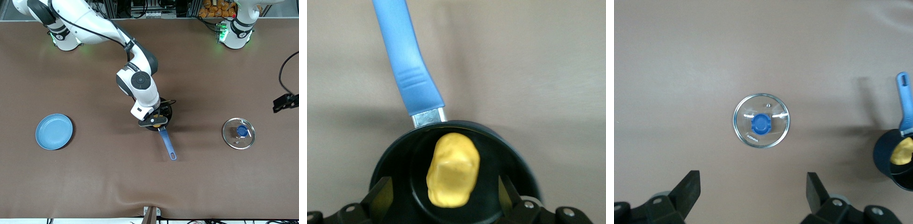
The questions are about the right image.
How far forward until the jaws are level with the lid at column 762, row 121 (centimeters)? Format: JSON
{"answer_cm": 34.2}
